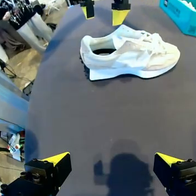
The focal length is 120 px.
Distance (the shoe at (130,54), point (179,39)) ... 31.9 centimeters
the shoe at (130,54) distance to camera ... 24.9 centimeters
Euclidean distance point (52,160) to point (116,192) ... 21.9 centimeters
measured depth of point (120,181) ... 21.4 centimeters
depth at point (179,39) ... 35.5 centimeters
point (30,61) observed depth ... 185.7 centimeters
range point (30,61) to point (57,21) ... 107.2 centimeters
